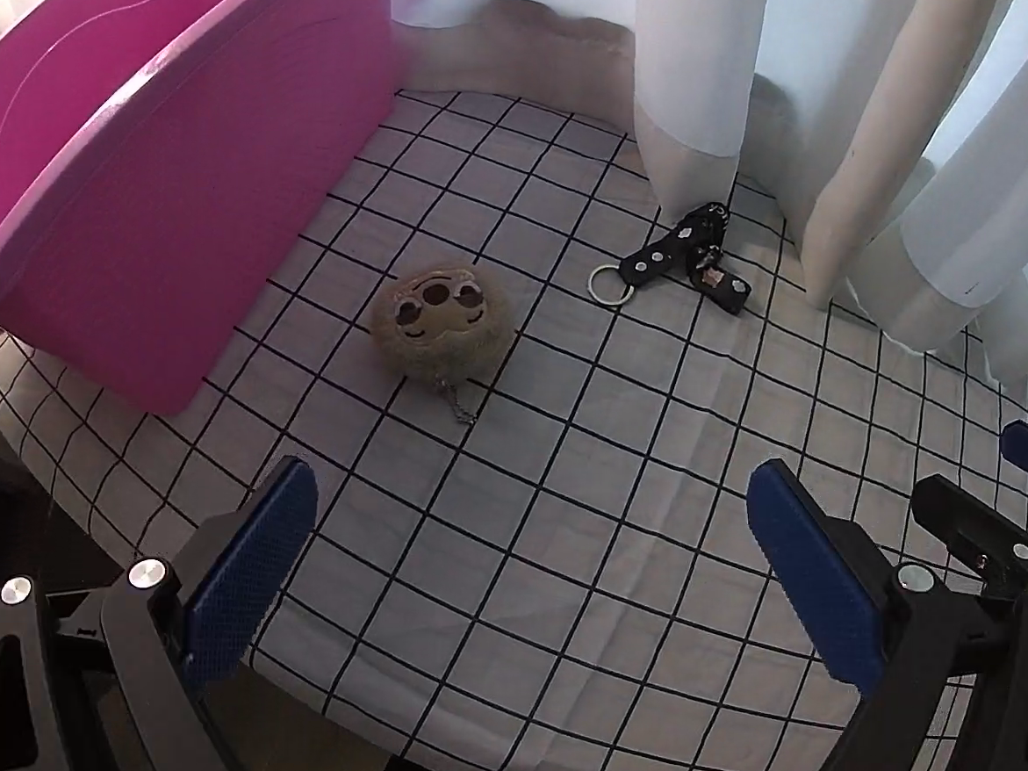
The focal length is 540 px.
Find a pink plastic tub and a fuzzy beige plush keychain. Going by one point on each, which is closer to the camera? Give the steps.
Pink plastic tub: pixel (121, 181), depth ≈ 16.4 cm
Fuzzy beige plush keychain: pixel (443, 323), depth ≈ 27.4 cm
Depths: 16.4 < 27.4
Closer: pink plastic tub
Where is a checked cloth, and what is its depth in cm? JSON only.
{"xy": [578, 515], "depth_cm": 26.8}
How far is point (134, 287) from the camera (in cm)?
19.9
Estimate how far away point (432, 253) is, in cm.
34.1
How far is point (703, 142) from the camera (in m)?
0.30
